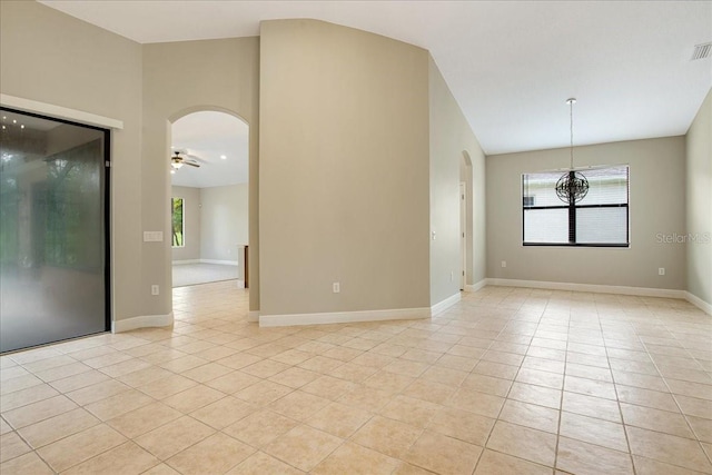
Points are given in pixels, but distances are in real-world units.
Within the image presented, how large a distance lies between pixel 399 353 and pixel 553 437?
1.41m

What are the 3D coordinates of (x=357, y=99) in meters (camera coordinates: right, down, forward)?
(0.02, -1.63, 4.05)

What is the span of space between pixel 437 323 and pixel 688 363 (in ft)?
7.15

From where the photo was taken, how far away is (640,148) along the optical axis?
20.9ft

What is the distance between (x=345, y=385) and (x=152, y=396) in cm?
128

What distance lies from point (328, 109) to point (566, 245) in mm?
5688

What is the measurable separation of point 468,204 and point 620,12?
373 cm

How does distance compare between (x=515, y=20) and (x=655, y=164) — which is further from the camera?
(x=655, y=164)

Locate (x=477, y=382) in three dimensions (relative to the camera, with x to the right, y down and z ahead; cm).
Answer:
(88, 105, 247)

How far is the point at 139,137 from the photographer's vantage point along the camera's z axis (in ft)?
13.0

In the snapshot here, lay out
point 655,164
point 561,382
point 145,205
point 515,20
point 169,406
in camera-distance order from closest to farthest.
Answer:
point 169,406 → point 561,382 → point 515,20 → point 145,205 → point 655,164

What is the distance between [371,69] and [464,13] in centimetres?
115

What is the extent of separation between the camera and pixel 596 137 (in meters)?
6.36

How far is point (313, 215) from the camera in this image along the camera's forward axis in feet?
12.9

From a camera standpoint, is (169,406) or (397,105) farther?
(397,105)

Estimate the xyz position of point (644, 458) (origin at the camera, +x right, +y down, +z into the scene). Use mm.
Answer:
(1372, 1052, 1623)

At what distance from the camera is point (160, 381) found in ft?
8.22

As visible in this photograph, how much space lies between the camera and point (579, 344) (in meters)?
3.39

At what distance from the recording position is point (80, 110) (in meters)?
3.50

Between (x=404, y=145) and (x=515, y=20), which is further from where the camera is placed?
(x=404, y=145)

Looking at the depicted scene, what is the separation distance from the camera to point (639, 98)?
4762 millimetres

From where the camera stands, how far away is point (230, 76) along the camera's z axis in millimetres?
4086

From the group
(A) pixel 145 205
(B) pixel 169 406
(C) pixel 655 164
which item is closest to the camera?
(B) pixel 169 406
